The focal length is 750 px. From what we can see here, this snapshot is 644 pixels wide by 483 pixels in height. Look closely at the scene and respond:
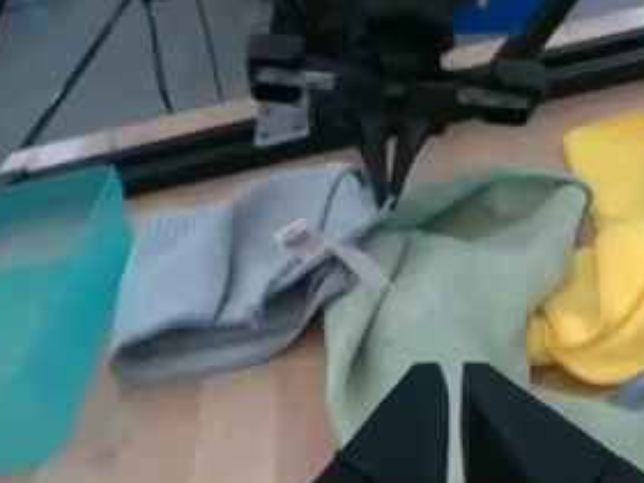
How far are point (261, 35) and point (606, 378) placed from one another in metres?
0.28

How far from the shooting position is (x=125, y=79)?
3806 mm

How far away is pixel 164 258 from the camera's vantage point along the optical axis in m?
0.51

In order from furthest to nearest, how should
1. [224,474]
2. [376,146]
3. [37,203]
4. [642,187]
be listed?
1. [37,203]
2. [642,187]
3. [376,146]
4. [224,474]

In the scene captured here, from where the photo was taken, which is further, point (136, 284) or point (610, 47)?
point (610, 47)

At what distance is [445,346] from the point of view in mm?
363

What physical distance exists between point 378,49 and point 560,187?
153mm

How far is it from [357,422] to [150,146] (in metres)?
0.45

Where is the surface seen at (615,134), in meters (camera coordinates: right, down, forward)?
(0.222, -0.081, 0.550)

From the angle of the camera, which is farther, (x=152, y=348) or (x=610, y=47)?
(x=610, y=47)

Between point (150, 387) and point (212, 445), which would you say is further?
point (150, 387)

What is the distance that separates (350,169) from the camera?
0.60 meters

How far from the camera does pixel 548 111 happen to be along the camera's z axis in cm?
63.6

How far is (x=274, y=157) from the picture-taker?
68.0cm

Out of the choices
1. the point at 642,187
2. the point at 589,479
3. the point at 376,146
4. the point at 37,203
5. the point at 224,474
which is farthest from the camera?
the point at 37,203

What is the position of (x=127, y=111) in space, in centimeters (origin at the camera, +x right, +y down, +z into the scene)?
(-85.6, -57.5, 342.1)

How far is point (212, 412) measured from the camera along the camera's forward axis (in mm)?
435

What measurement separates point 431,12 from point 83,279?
0.927 ft

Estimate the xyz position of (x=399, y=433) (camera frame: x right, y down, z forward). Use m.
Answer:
(0.008, 0.021, 0.079)

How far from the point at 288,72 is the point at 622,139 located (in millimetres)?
259

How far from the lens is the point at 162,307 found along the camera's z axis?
1.550 feet

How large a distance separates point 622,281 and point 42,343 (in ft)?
1.08

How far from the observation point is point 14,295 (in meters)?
0.60
